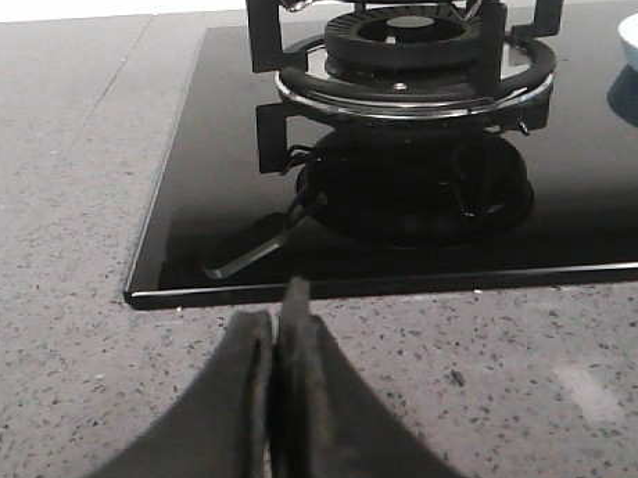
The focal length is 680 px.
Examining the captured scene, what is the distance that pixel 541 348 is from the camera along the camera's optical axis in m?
0.219

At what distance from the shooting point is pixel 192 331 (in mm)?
232

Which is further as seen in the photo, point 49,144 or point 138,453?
point 49,144

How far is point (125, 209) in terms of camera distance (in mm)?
311

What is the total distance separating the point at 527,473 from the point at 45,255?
20.0cm

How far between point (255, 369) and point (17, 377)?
0.145m

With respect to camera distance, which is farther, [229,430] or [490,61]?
[490,61]

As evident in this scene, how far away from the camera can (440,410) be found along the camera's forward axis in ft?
0.647

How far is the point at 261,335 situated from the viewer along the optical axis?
11.2cm

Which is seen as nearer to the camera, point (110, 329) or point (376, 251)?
point (110, 329)

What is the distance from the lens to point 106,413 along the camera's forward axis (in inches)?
7.84

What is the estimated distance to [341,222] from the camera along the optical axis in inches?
11.27

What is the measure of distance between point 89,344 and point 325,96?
0.726ft

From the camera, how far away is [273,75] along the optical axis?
1.568 ft

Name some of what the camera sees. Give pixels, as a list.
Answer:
- black glass hob (616, 197)

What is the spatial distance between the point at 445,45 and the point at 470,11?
1.06 inches

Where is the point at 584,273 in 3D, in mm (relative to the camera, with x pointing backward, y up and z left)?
(-252, -12, -95)

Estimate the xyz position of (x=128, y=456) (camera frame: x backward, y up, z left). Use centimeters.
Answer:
(-7.1, -2.3, 2.0)
